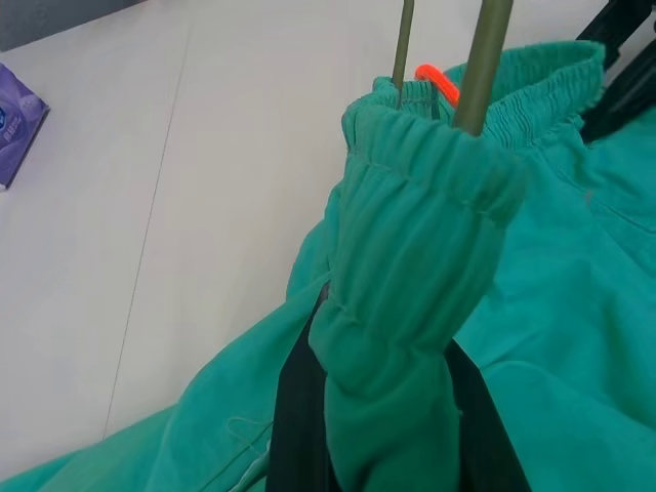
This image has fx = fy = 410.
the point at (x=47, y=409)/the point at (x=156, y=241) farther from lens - the point at (x=156, y=241)
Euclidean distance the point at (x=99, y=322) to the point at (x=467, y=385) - 0.28 m
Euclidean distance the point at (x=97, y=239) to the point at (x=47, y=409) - 0.13 m
